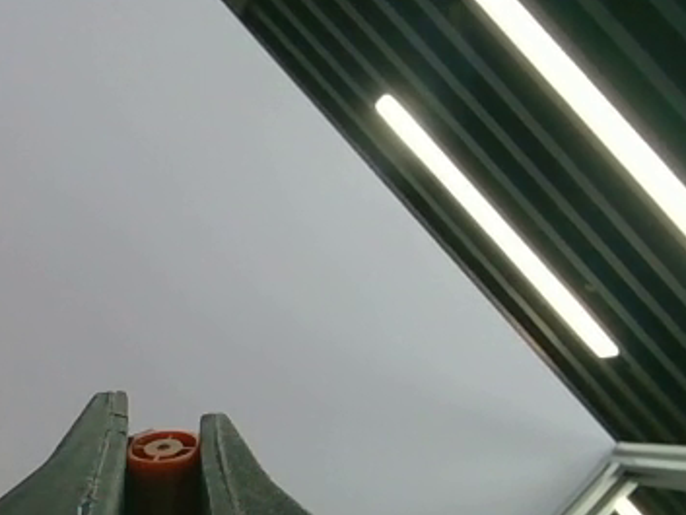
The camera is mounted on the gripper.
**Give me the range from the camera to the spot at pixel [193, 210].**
81.7 cm

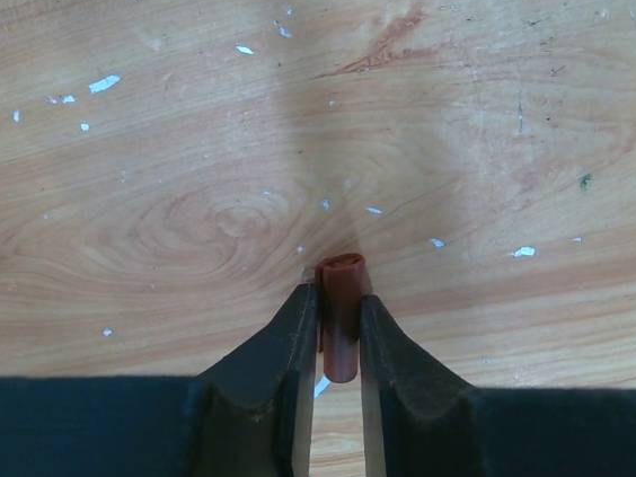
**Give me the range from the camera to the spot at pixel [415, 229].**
13.9 cm

